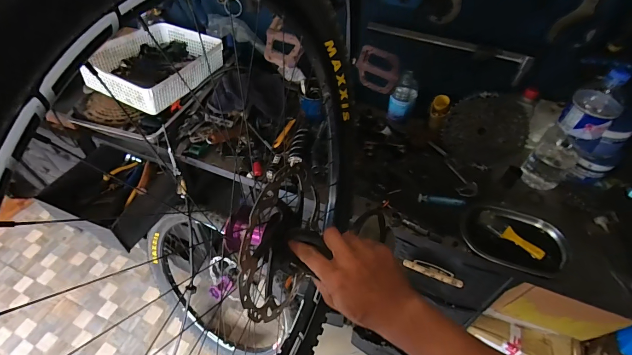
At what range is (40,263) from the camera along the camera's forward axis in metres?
1.600

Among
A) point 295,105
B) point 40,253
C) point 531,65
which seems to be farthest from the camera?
point 40,253

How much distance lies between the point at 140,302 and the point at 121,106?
1.021 m

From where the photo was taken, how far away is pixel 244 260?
1.102 feet

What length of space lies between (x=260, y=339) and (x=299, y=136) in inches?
33.41

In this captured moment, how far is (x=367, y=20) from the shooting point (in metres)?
0.811

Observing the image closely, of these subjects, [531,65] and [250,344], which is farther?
[250,344]

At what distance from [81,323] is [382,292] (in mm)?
1591

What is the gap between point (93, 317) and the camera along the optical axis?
1.430m

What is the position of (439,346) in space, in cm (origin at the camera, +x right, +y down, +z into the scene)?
(13.5, 18.4, 35.2)

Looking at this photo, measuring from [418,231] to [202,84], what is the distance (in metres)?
0.710

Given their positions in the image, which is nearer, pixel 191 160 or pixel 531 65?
pixel 531 65

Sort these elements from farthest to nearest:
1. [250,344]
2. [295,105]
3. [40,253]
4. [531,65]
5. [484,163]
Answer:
[40,253], [250,344], [295,105], [484,163], [531,65]

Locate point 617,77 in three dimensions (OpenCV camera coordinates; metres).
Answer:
(0.581, -0.193, 0.624)

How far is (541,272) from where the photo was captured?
2.186ft

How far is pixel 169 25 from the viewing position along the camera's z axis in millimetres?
1046

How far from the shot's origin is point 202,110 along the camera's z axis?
0.900 meters

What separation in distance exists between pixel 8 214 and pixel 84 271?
2.029ft

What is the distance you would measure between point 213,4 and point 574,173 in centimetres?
110.3

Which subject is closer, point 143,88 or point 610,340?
point 143,88

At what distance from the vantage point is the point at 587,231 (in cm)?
75.4

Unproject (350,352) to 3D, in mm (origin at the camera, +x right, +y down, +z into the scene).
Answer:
(137, 700, 1300)

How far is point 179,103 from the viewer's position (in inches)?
37.22
